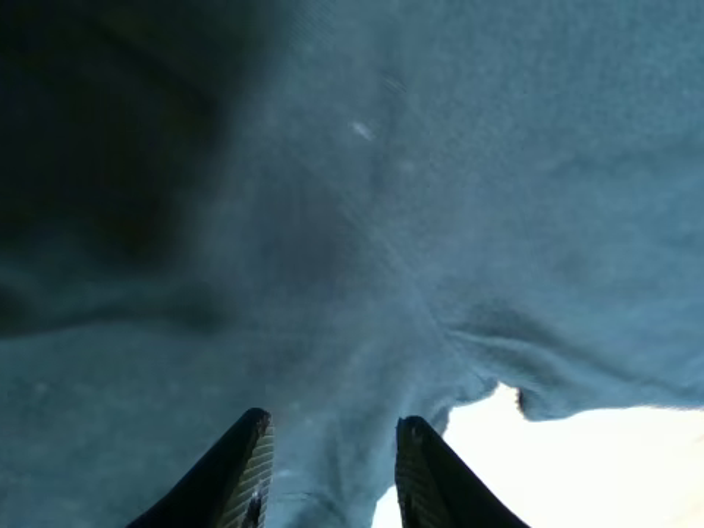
1. Say the depth of the surface at (443, 486). Tell me briefly.
Roughly 2.5 in from the viewpoint.
2. Say the depth of the surface at (622, 408). Tell me briefly.
Roughly 7.6 in from the viewpoint.
3. Say the depth of the surface at (503, 452). Tell me briefly.
Roughly 7.1 in from the viewpoint.
4. Say the depth of the surface at (612, 59). Tell me briefly.
Roughly 4.5 in from the viewpoint.
5. Say the depth of the surface at (638, 349). Tell me briefly.
Roughly 7.1 in from the viewpoint.
